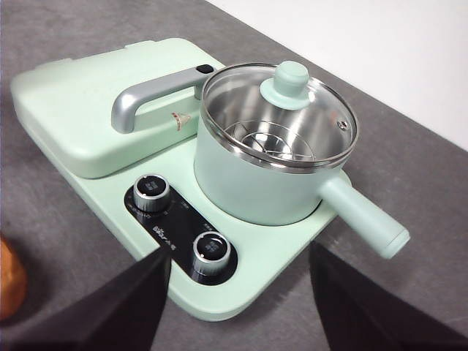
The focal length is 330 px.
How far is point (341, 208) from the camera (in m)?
0.299
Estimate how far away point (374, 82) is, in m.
0.681
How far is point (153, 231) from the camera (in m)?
0.305
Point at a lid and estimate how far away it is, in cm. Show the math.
Location: (275, 116)
Edges: (202, 117), (355, 117)
Span in the image = 355 − 202 = 153 px
Actual span ≈ 15.4 cm
Distance = focal length × actual span / span in the image = 330 × 15.4 / 153 = 33.2 cm
